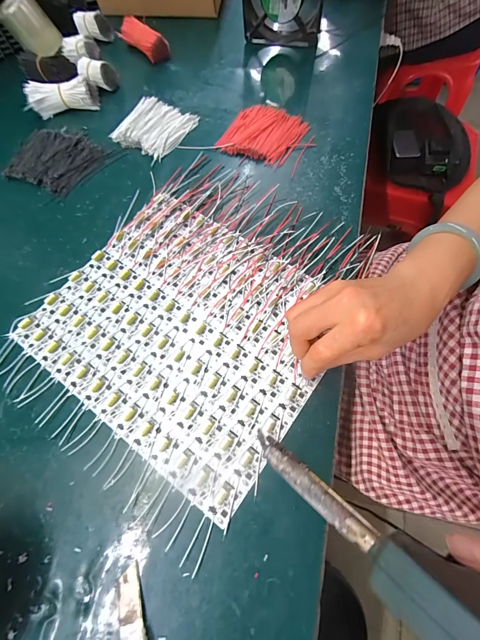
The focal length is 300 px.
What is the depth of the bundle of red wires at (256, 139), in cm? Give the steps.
Opposite edges: (214, 146), (310, 128)
Actual size ≈ 13.3 cm
Size in pixels = √((310 − 214)² + (146 − 128)²) = 98 px
Depth = focal length × actual size / size in pixels = 300 × 13.3 / 98 = 40.7 cm
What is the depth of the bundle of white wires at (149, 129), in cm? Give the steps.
Opposite edges: (109, 137), (199, 118)
Actual size ≈ 13.0 cm
Size in pixels = √((199 − 109)² + (137 − 118)²) = 92 px
Depth = focal length × actual size / size in pixels = 300 × 13.0 / 92 = 42.4 cm
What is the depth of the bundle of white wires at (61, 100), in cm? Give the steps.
Opposite edges: (26, 101), (98, 94)
Actual size ≈ 10.6 cm
Size in pixels = √((98 − 26)² + (101 − 94)²) = 72 px
Depth = focal length × actual size / size in pixels = 300 × 10.6 / 72 = 44.2 cm
